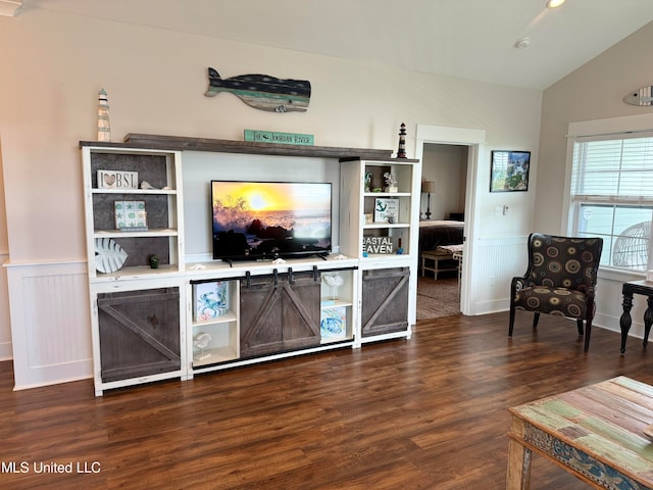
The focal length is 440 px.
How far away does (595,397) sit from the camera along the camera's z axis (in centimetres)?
222

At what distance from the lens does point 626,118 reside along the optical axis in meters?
4.60

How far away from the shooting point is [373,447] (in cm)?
258

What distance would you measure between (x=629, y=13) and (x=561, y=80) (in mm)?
1046

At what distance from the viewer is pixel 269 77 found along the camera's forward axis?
12.7ft

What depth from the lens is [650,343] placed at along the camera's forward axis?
442cm

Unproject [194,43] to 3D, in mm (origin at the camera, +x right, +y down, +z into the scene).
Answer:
(-1073, -1637, 3564)

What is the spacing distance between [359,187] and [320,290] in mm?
1010

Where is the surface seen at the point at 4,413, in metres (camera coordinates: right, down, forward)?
(-2.13, 1.12, 2.90)

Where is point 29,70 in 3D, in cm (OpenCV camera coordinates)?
(-212, -124, 313)

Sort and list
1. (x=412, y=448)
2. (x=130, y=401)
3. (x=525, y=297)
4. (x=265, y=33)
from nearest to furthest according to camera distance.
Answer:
(x=412, y=448) < (x=130, y=401) < (x=265, y=33) < (x=525, y=297)

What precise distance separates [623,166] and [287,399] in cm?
432

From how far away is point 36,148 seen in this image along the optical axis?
3.20 metres

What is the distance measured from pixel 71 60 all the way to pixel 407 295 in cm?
348

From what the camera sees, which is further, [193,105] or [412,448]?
[193,105]

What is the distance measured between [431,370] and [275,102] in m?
2.69

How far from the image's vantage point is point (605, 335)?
15.3ft

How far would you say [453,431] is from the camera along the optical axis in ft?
9.08

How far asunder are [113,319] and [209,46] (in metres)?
2.29

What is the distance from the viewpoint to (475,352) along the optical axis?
4105 millimetres

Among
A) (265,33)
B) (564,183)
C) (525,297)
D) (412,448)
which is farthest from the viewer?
(564,183)

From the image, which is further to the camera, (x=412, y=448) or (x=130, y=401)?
(x=130, y=401)
